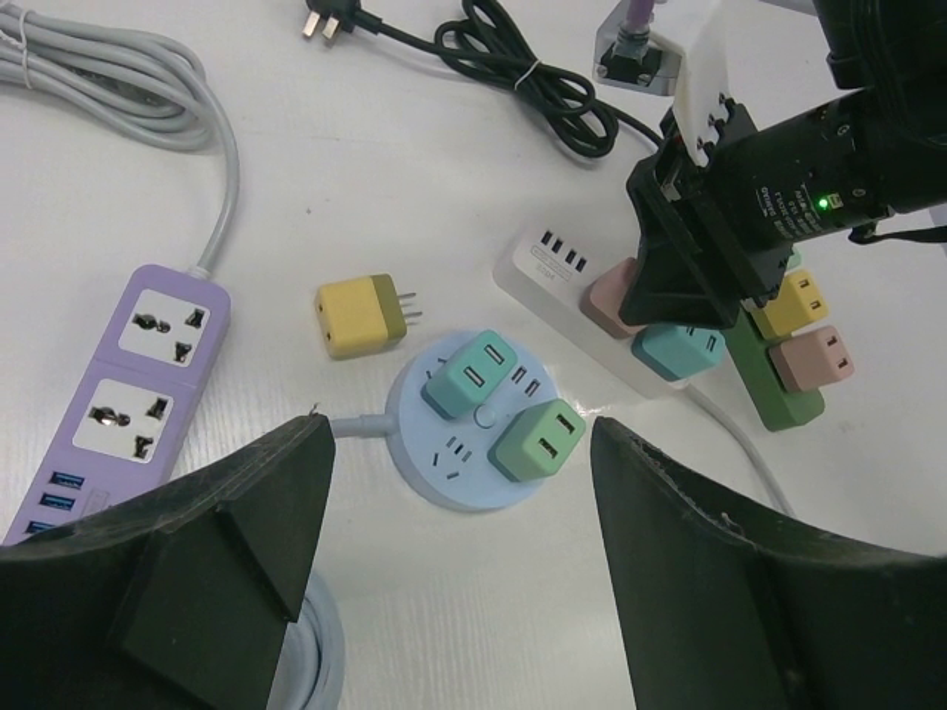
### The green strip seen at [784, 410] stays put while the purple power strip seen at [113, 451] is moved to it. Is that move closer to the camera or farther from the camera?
Farther.

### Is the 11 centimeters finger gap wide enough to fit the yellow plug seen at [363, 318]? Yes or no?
Yes.

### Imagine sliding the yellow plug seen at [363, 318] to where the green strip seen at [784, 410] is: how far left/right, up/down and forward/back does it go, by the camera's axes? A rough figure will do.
Right 31 centimeters, down 6 centimeters, forward 12 centimeters.

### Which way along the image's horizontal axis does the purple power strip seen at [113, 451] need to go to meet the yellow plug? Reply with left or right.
Right.

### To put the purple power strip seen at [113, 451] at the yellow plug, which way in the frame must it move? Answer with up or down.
Up.

